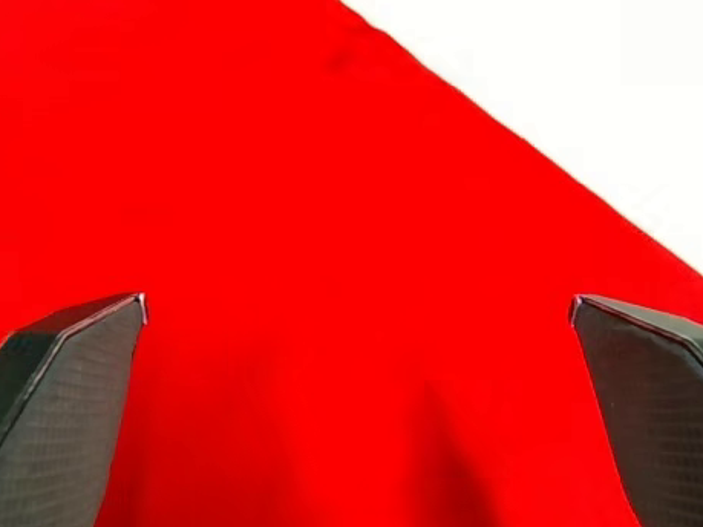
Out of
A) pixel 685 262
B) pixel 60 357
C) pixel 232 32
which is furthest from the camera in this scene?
pixel 232 32

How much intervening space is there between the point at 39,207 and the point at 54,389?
0.542 ft

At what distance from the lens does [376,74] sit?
0.810 feet

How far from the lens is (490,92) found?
0.24 metres

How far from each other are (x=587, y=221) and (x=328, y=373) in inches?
3.89

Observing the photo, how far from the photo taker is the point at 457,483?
0.455 feet

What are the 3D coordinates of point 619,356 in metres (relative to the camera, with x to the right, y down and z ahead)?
(0.039, 0.014, 0.089)

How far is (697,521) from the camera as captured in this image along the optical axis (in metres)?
0.07

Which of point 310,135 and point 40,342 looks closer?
point 40,342

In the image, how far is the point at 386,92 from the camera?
0.24m

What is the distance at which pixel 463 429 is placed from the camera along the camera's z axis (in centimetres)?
14.6

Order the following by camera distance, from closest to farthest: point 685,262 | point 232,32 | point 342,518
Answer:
point 342,518, point 685,262, point 232,32

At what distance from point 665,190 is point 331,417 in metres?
0.14

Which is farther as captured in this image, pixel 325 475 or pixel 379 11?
pixel 379 11

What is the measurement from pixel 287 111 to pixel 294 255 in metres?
0.07

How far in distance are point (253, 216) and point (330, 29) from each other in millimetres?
113

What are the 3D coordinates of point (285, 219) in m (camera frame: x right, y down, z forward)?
(-0.022, -0.015, 0.200)

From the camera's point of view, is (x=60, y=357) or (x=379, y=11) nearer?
(x=60, y=357)

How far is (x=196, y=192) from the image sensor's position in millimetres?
209

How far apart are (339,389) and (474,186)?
0.295 ft

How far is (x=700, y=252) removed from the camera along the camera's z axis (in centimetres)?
18.6

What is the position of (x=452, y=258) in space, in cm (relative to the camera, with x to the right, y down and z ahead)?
(3.1, -0.2, 18.6)

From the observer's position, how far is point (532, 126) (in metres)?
0.23
